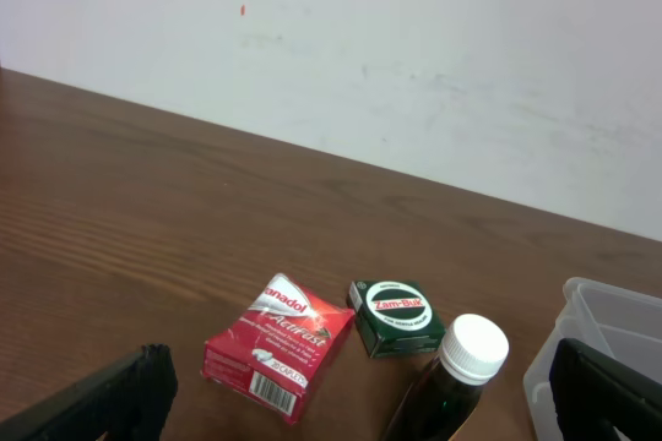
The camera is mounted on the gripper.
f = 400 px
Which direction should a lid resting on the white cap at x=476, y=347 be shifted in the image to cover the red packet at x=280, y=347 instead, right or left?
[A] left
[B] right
A
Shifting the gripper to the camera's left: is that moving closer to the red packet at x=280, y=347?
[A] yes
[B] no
A
